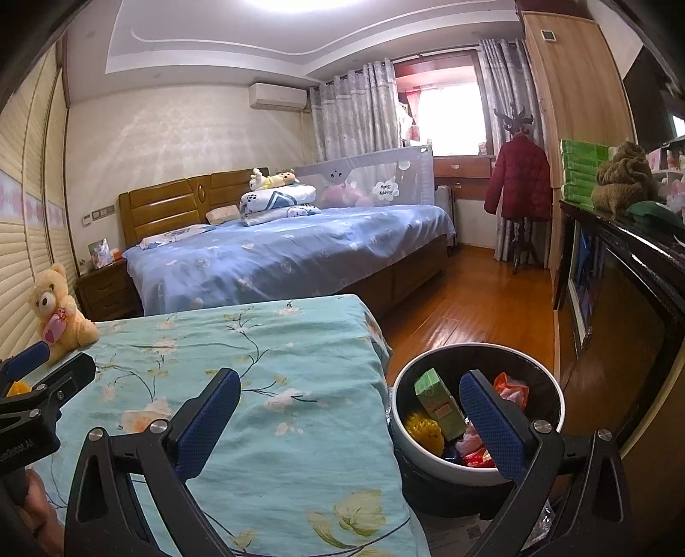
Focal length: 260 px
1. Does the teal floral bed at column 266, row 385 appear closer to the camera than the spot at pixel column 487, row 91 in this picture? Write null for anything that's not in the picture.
yes
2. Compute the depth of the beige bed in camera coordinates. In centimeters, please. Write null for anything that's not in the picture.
null
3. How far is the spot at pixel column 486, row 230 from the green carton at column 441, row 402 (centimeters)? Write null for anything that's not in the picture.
roughly 237.8 centimetres
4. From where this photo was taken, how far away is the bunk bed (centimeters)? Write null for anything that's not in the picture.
null
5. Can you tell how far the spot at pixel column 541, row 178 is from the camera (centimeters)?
roughly 140.4 centimetres
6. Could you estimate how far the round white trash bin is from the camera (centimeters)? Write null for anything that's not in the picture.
roughly 18.3 centimetres
